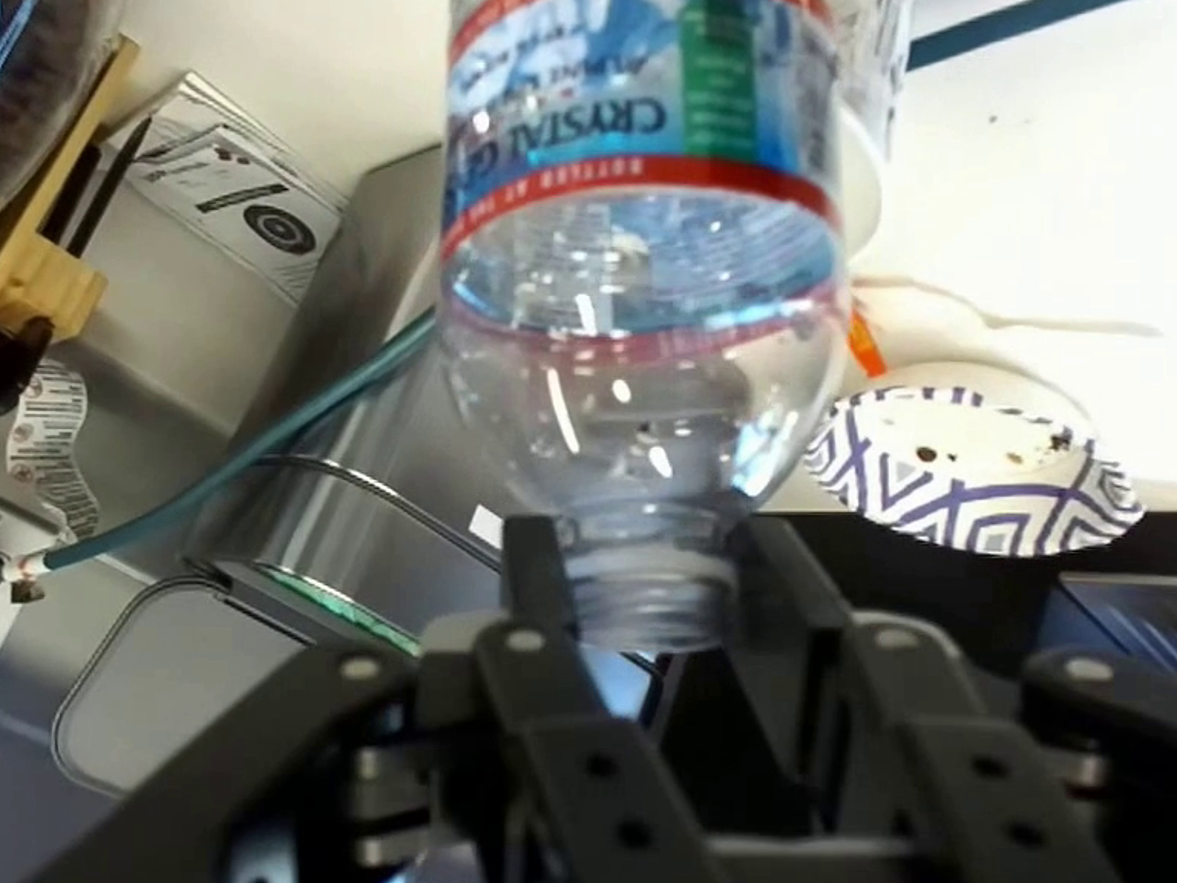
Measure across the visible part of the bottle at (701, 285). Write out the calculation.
Physical size ≈ 5.9 cm
Edges: (443, 285), (846, 285)
Size in the image = 846 - 443 = 403 px
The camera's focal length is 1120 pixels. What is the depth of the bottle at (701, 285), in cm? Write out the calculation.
Distance = focal length × physical size / size in the image = 1120 × 5.9 / 403 = 16.4 cm
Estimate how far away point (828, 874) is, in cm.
9.3
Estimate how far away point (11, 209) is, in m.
0.497
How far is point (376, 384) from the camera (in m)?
0.462
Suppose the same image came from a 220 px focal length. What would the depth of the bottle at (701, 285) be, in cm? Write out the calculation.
Distance = focal length × physical size / size in the image = 220 × 5.9 / 403 = 3.2 cm
